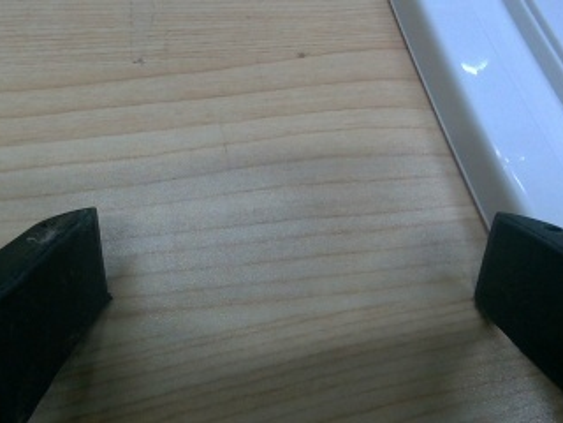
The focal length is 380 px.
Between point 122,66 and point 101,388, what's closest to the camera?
point 101,388
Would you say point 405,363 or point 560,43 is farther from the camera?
point 560,43
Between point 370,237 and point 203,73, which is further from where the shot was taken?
point 203,73
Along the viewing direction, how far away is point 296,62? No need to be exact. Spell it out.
five inches
